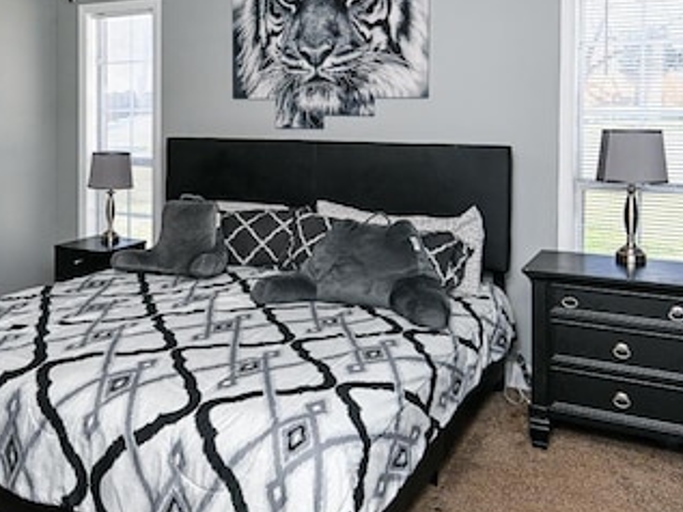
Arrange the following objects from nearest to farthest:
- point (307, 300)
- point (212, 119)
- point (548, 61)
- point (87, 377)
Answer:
point (87, 377), point (307, 300), point (548, 61), point (212, 119)

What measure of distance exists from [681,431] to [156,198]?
3297 millimetres

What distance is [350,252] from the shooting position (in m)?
3.91

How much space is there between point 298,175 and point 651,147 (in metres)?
1.82

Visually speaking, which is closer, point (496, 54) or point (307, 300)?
point (307, 300)

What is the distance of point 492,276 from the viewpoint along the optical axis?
4679 mm

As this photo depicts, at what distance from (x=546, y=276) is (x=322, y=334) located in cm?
112

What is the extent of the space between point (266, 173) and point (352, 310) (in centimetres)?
163

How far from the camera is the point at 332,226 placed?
14.0 ft

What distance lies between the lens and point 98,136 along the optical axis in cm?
582

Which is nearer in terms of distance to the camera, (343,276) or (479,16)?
(343,276)

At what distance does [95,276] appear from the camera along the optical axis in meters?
4.28

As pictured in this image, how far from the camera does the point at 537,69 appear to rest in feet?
15.0

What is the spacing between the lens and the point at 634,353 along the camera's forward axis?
3.78 m

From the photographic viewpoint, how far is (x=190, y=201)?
4.71 meters

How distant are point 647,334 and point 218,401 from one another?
1.98 m

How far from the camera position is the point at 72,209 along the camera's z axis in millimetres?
5912

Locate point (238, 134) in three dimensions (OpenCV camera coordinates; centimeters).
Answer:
(-61, -71, 530)

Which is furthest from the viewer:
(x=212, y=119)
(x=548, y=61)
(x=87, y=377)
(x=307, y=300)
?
(x=212, y=119)

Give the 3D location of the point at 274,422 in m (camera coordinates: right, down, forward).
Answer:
(-0.18, 0.45, 2.41)

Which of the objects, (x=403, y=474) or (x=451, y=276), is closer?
(x=403, y=474)

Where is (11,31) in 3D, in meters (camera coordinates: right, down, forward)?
(-2.06, -1.41, 5.49)

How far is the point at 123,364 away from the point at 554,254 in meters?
2.31
